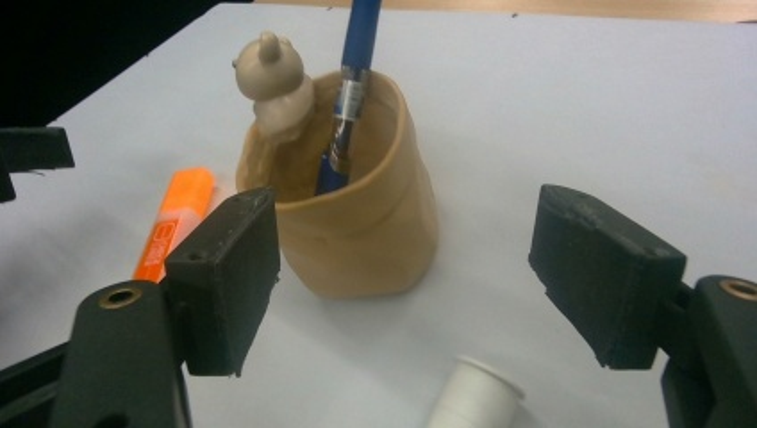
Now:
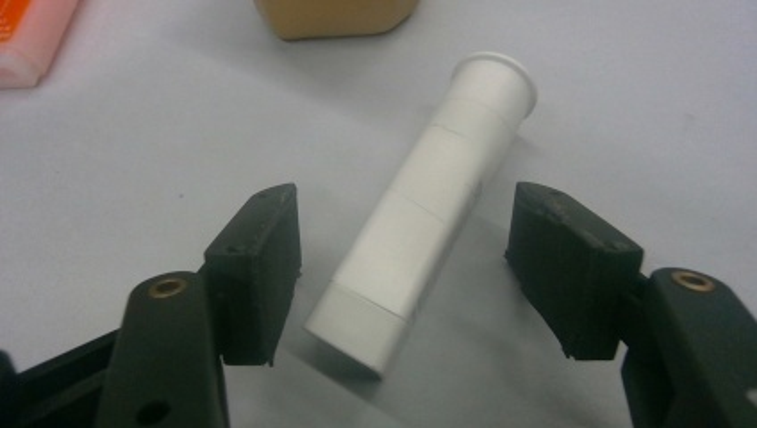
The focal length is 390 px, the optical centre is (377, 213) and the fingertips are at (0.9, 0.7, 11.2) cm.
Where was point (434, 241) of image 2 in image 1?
out of view
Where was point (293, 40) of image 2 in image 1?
[334, 298]
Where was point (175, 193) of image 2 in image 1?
out of view
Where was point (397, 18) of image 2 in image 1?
[411, 279]
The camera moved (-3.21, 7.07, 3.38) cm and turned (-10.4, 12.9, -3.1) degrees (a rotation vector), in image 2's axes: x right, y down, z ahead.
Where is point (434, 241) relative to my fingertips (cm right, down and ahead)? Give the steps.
In image 1: out of view, so can't triangulate
Estimated depth ~ 8.7 cm
Right of the camera = (x - centre x) * depth / focal length = (434 - 377) * 8.7 / 390 = 1.3 cm
Down from the camera = (y - centre y) * depth / focal length = (241 - 213) * 8.7 / 390 = 0.6 cm
Offset = (right, down, depth) - fingertips = (1.3, 0.6, 8.7) - (0.9, 0.7, 11.2) = (0.4, -0.1, -2.5) cm
Would closing now pinch that exact spot? yes
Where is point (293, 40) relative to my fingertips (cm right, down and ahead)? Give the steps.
In image 1: (334, 298)
Lens distortion: small
With the camera's turn undone = (334, 298) rotated by (10.4, -12.9, 3.1) degrees = (240, 223)
Disparity in y = 223 - 40 = 183 px
Pixels from centre = 223 - 213 = 10 px
Depth = (focal length * move down - pixels from centre * move ahead) / disparity = (390 * 7.07 - 10 * 3.38) / 183 = (2757.3 - 33.8) / 183 = 2723.5 / 183 = 14.9 cm
Right of the camera = (x - centre x) * depth / focal length = (293 - 377) * 14.9 / 390 = -3.2 cm
Down from the camera = (y - centre y) * depth / focal length = (40 - 213) * 14.9 / 390 = -6.6 cm
Offset = (right, down, depth) - fingertips = (-3.2, -6.6, 14.9) - (0.9, 0.7, 11.2) = (-4.1, -7.3, 3.7) cm
Would closing now pinch that exact spot? no
